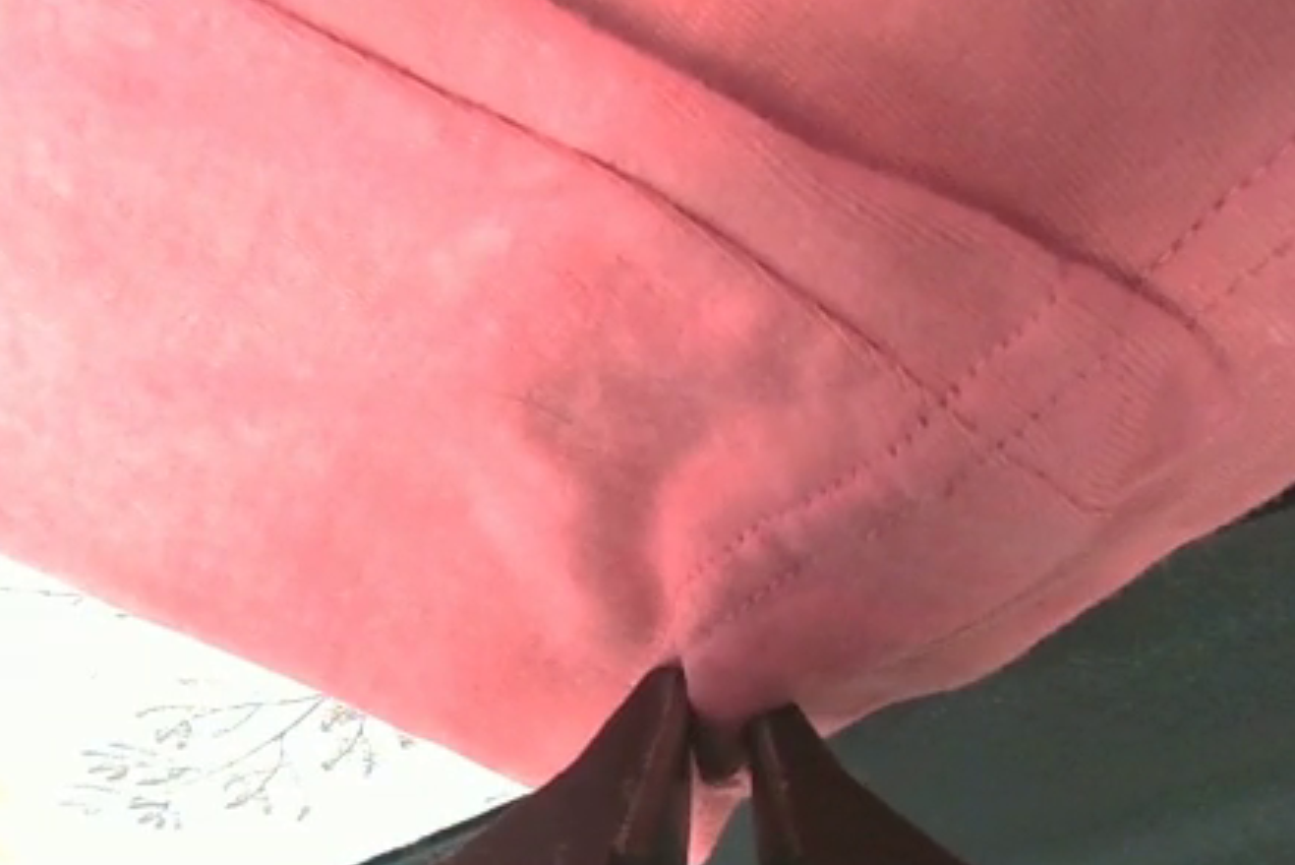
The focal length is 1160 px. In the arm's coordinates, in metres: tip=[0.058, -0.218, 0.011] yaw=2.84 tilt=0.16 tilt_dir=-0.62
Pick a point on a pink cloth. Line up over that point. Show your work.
Pink cloth: pixel (488, 276)
Where the gripper would land: (712, 699)
Offset right in the image ≈ -0.020 m
Offset up in the image ≈ 0.062 m
Image right, in the arm's axes = (cos(yaw), sin(yaw)) = (cos(2.84), sin(2.84)) = (-0.955, 0.297)
Image up, in the arm's axes = (-sin(yaw), cos(yaw)) = (-0.297, -0.955)
Move = offset right × image right + offset up × image up = -0.020 × (-0.955, 0.297) + 0.062 × (-0.297, -0.955) = (0.001, -0.065) m
Target = tip + move = (0.058, -0.218) + (0.001, -0.065) = (0.059, -0.283) m
Length of the move = √(0.001² + (-0.065)²) = 0.065 m
Lined up before the move (within 0.02 m)? 0.065 ≥ 0.02, so no
